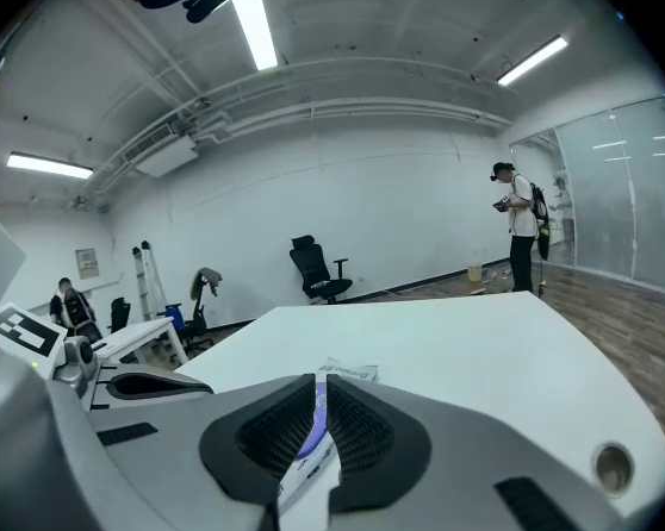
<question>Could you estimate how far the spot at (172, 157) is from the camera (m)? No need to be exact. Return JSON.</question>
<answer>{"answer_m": 1.8}</answer>
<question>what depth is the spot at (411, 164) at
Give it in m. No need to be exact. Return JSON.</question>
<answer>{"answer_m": 2.6}</answer>
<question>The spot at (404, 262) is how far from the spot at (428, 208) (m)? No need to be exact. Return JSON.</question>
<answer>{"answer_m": 0.9}</answer>
